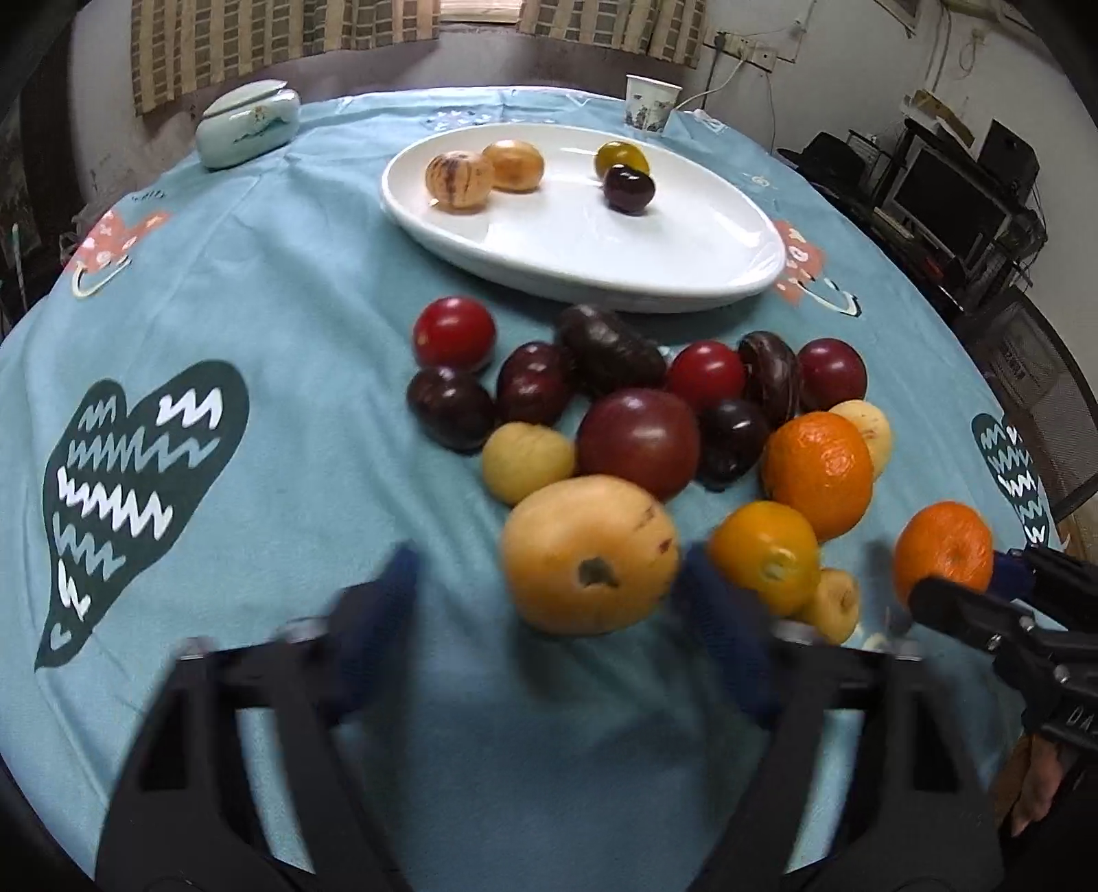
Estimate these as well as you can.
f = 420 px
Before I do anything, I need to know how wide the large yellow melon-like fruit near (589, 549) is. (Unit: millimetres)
Roughly 44 mm

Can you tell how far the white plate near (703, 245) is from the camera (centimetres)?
Roughly 24.8 cm

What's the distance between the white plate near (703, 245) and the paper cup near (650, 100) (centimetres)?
Roughly 33.1 cm

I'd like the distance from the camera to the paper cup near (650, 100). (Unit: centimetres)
Roughly 39.5 cm

